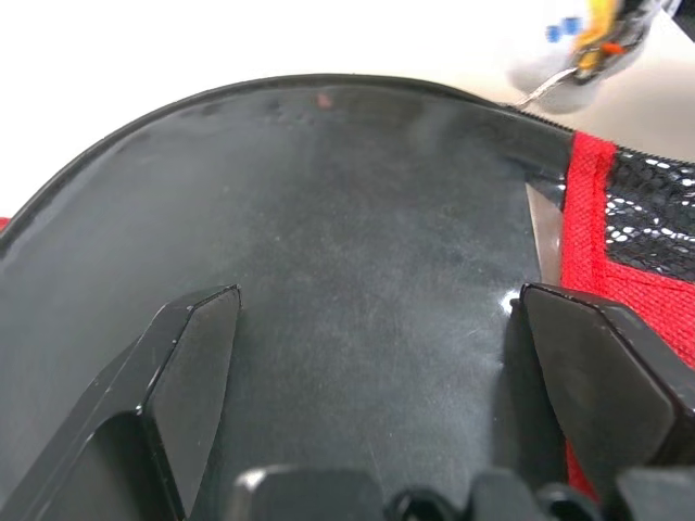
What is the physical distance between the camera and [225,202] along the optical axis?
129 mm

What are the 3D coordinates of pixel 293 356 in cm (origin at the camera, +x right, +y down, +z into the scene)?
(-1.3, 2.2, 10.0)

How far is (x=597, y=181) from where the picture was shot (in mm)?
129

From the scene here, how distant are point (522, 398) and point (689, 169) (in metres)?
0.09

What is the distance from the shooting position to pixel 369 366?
99 millimetres

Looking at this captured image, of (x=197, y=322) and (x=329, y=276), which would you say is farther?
(x=329, y=276)

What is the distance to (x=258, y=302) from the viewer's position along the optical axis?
0.356 feet

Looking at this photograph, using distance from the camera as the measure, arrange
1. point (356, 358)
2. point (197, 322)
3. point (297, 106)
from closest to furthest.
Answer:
point (197, 322) → point (356, 358) → point (297, 106)

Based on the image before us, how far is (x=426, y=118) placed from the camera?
15.0 centimetres

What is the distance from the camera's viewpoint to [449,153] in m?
0.14

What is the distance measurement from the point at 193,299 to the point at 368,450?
4.8cm

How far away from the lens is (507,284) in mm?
112

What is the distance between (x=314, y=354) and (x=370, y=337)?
14 mm

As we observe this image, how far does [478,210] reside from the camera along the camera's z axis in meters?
0.13

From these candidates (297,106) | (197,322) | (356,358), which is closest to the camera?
(197,322)

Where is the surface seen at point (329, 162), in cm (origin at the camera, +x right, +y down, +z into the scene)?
(-0.6, -3.2, 14.0)

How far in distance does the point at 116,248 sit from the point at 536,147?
13.2cm

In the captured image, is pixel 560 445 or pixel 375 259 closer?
pixel 560 445

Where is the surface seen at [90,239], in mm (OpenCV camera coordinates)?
(-73, -6, 121)

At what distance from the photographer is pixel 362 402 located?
94 mm

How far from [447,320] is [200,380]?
0.06m

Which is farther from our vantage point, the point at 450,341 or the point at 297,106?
the point at 297,106

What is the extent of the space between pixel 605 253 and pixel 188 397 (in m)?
0.11
